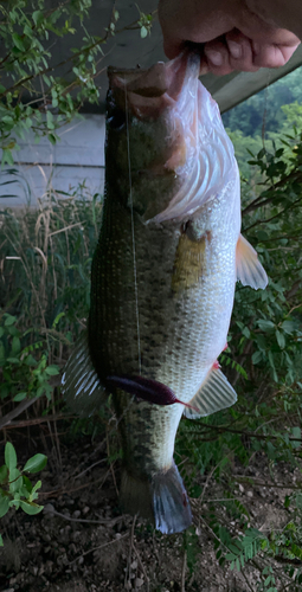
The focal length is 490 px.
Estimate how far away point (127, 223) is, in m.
0.41
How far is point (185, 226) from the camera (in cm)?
41.2
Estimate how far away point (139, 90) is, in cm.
37.1
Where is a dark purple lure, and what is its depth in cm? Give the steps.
Pixel: (146, 390)
Endpoints: (107, 377), (197, 410)
Span in pixels = √((197 − 107)² + (410 − 377)²) = 96 px
Actual span ≈ 8.5 cm
Depth = focal length × actual span ÷ span in pixels = 490 × 8.5 ÷ 96 = 43.4 cm
